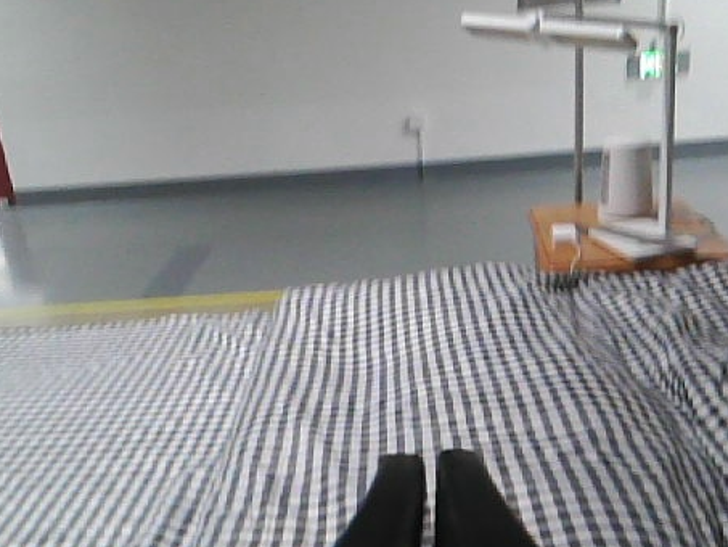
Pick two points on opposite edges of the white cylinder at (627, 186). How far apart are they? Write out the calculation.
True span ≈ 16.5 cm
Edge pixels: (627, 143), (627, 216)
Span in the image = 216 - 143 = 73 px
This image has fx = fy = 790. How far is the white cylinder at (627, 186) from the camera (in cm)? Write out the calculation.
Depth = focal length × true span / span in the image = 790 × 16.5 / 73 = 178.6 cm
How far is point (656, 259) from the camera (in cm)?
162.8
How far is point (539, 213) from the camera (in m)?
2.02
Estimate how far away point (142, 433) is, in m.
1.11
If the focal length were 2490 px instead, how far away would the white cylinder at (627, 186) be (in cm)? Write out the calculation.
Depth = focal length × true span / span in the image = 2490 × 16.5 / 73 = 562.8 cm
